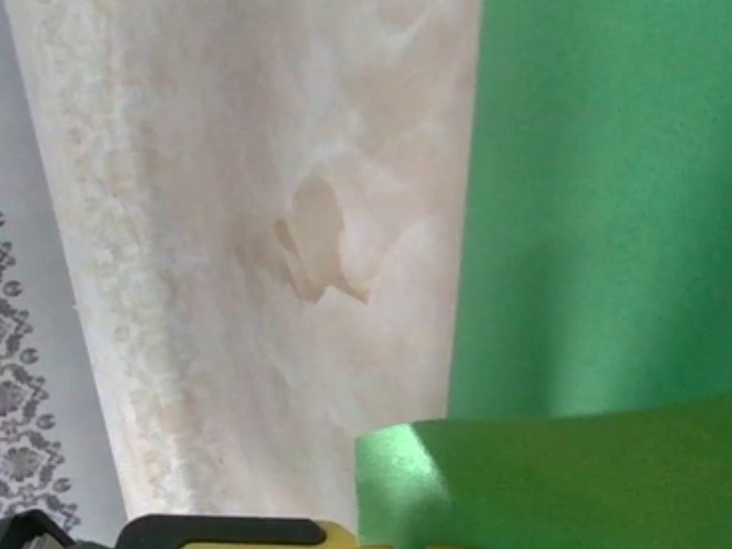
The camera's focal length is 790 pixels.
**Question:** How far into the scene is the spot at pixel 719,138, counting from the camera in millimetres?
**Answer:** roughly 71 mm

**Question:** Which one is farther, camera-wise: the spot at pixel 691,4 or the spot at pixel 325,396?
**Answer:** the spot at pixel 325,396

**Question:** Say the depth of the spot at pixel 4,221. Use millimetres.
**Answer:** roughly 671 mm

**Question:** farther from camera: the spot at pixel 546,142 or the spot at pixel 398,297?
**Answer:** the spot at pixel 398,297

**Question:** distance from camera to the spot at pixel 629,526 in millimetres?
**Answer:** roughly 76 mm

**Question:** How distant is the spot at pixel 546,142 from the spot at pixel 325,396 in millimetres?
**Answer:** roughly 107 mm

